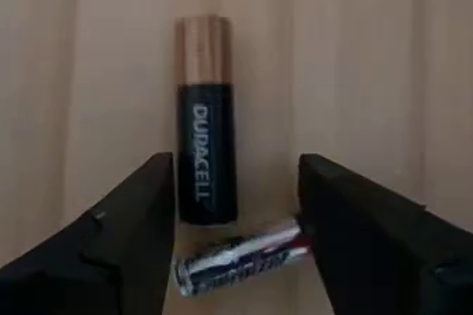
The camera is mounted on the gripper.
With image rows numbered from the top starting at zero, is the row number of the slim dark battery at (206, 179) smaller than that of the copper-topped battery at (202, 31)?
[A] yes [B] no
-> [B] no
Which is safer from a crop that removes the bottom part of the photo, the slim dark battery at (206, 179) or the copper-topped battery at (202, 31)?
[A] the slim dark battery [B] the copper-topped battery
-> [B] the copper-topped battery
